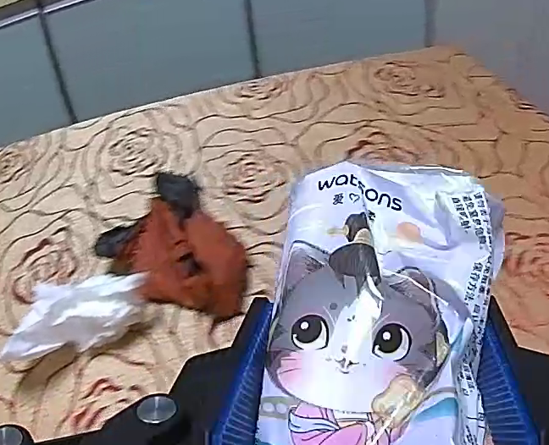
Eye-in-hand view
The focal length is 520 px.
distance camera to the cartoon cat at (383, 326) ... 3.8 inches.
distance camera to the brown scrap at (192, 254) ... 11.0 inches.
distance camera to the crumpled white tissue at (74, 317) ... 10.2 inches.
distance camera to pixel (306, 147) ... 16.2 inches.
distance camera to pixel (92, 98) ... 35.0 inches.
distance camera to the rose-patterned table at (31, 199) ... 16.3 inches.
